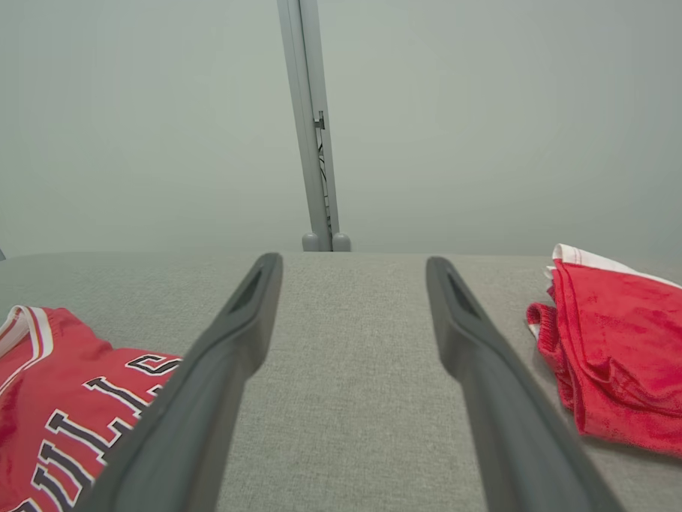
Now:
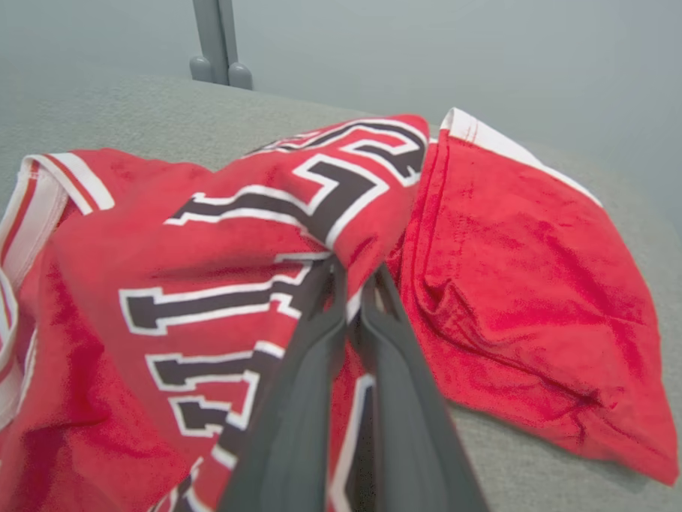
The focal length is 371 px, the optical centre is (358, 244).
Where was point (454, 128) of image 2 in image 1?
[564, 256]
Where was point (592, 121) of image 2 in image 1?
[650, 229]
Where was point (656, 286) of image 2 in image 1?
out of view
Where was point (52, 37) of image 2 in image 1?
[198, 235]
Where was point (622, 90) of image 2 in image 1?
[667, 200]
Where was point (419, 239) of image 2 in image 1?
[572, 336]
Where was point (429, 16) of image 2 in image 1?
[488, 177]
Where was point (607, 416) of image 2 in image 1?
out of view
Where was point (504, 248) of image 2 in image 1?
[635, 333]
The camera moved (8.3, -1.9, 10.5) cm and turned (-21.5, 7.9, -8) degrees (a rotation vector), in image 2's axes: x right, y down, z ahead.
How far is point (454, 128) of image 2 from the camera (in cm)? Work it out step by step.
In image 1: (564, 256)
Lens distortion: small
With the camera's turn undone = (564, 256) rotated by (21.5, -7.9, 8) degrees = (515, 141)
Shift in x = 515 − 454 = 61 px
Pixels from centre = 515 − 358 = 157 px
Depth = (focal length × move right − pixels from centre × move ahead) / shift = (371 × 8.3 − 157 × 10.5) / 61 = (3079.3 − 1648.5) / 61 = 1430.8 / 61 = 23.5 cm
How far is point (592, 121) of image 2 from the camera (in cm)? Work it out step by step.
In image 1: (650, 229)
Lens distortion: small
With the camera's turn undone = (650, 229) rotated by (21.5, -7.9, 8) degrees = (599, 127)
Shift in x = 599 − 592 = 7 px, too small to triangulate
Depth by eye ≈ 60.0 cm
